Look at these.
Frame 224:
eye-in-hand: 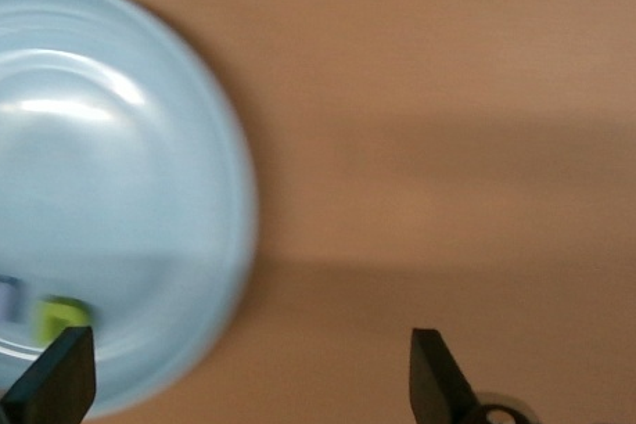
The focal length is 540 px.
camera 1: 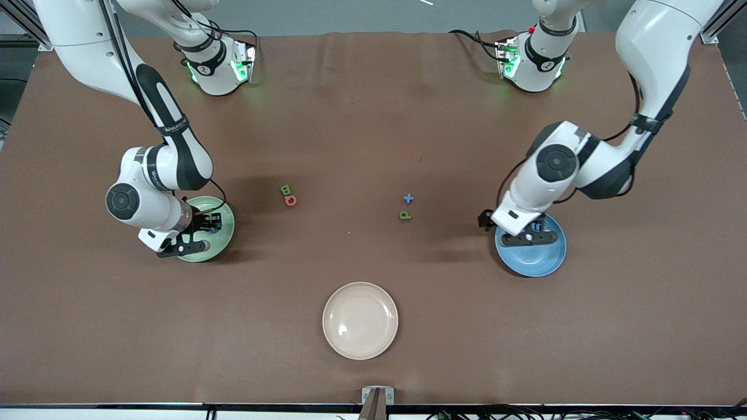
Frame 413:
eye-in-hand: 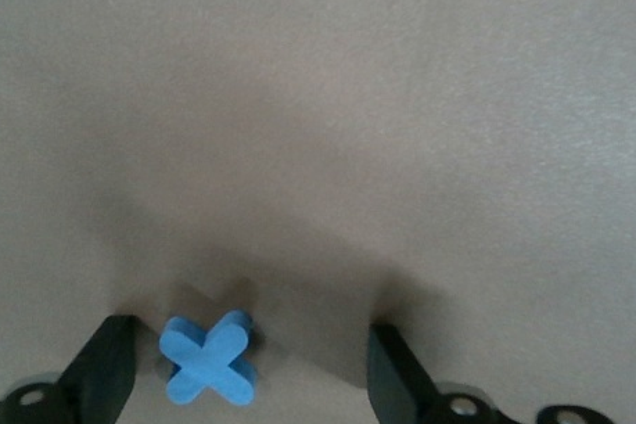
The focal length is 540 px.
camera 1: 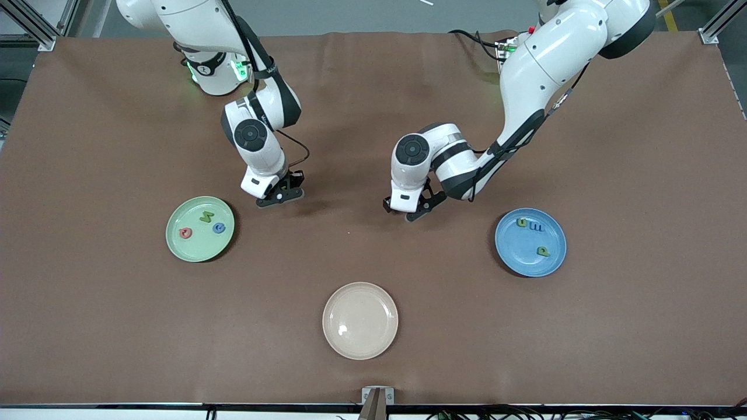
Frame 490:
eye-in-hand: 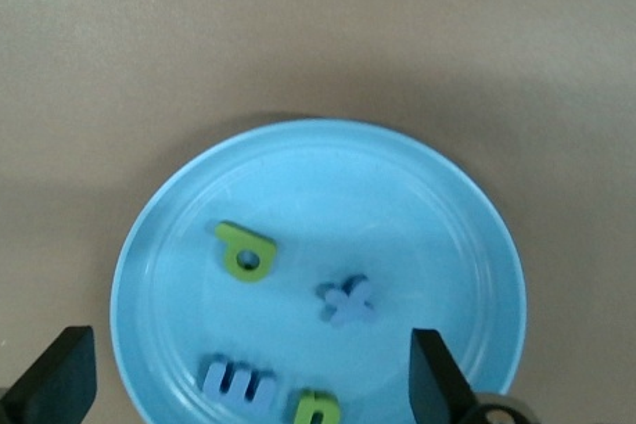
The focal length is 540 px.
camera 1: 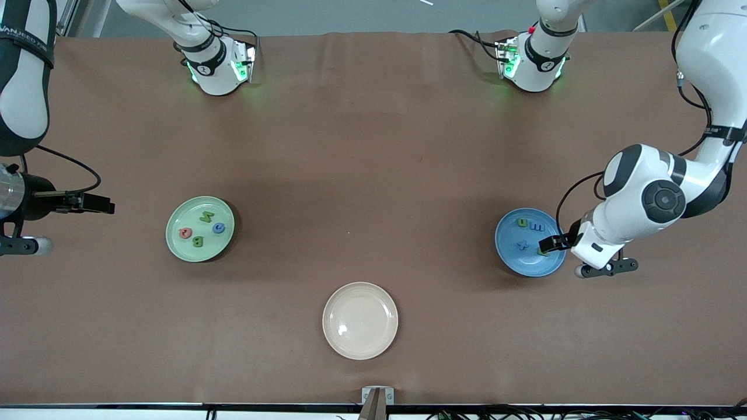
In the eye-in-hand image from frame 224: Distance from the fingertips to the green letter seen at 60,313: 132mm.
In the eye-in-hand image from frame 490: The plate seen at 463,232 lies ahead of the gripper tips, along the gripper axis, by 103mm.
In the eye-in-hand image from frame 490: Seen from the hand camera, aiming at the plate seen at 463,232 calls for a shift up.
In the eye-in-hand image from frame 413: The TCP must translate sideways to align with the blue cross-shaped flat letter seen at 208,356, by 10mm to the left.
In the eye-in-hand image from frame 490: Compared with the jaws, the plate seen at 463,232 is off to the right.
